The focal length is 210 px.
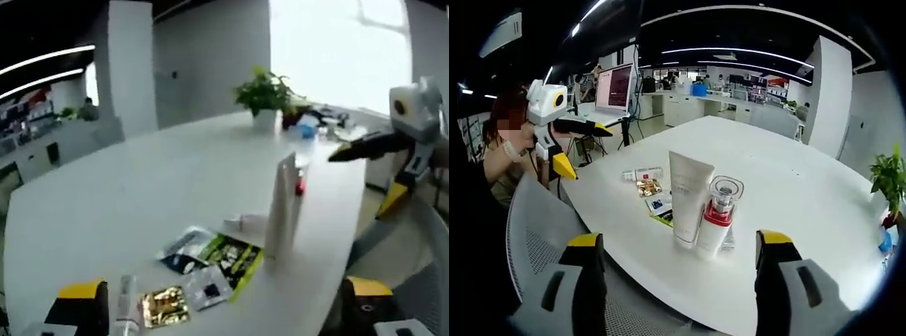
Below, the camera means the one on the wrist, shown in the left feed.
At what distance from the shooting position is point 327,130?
3.798ft

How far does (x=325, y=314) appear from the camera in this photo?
8.12 inches

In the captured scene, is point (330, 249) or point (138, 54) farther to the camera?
point (138, 54)

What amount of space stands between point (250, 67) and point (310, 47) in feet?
2.734

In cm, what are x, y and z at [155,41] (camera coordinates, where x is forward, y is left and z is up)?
(296.9, 115.5, 224.7)

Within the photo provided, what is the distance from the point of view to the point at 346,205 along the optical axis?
1.474ft

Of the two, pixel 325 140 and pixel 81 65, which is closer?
pixel 325 140

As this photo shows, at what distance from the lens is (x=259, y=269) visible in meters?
0.295

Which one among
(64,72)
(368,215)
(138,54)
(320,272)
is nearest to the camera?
(320,272)

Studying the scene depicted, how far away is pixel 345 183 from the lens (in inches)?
22.11

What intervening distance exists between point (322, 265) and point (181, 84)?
3.256m

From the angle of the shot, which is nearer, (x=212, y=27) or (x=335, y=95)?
(x=335, y=95)

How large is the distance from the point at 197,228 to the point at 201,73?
9.490 feet

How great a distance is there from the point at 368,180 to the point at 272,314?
2344mm

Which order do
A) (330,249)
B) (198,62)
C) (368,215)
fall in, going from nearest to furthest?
(330,249) → (368,215) → (198,62)

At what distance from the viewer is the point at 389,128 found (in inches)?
9.16

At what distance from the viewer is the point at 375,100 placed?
69.20 inches

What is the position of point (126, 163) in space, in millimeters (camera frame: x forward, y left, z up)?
(747, 384, 24)

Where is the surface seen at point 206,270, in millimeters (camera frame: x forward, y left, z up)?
(292, 27, -159)

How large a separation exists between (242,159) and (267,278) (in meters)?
0.505

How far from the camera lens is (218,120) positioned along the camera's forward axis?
4.804 ft

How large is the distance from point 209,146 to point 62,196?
62.2 centimetres

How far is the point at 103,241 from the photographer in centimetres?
34.9
